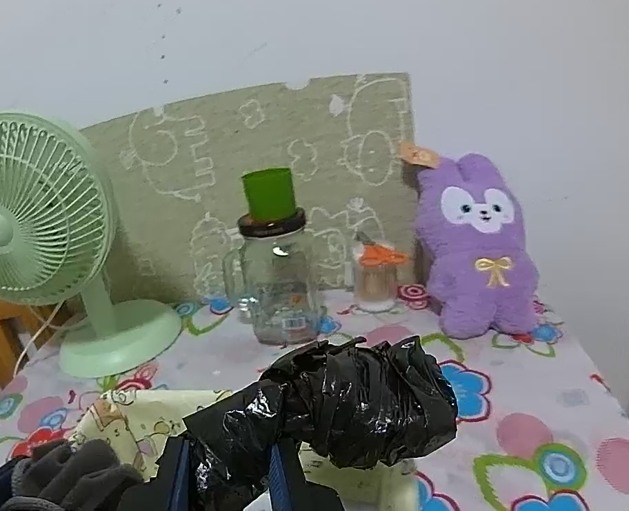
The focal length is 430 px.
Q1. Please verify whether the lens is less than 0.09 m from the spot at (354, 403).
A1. nope

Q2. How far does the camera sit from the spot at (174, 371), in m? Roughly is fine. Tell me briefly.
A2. The z-distance from the camera to the spot at (174, 371) is 0.43 m.

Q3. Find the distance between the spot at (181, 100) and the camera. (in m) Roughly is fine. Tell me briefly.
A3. Measured from the camera, the spot at (181, 100) is 0.51 m away.

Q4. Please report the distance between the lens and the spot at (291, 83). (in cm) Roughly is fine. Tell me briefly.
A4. The distance between the lens and the spot at (291, 83) is 50 cm.

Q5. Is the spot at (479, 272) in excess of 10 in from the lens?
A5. yep

